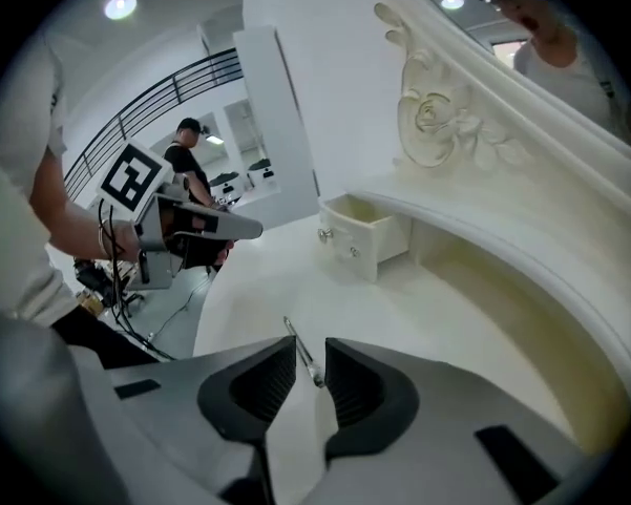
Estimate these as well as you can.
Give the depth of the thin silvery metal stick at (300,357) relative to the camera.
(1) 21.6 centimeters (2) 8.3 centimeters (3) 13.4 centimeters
(3) 13.4 centimeters
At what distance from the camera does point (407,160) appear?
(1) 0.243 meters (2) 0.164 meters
(1) 0.243 meters
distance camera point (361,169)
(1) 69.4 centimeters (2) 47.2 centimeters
(2) 47.2 centimeters
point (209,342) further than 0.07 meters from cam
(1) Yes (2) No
(1) Yes
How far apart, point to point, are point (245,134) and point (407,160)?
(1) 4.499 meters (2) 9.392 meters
(1) 4.499 meters
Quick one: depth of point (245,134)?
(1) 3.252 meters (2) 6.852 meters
(1) 3.252 meters
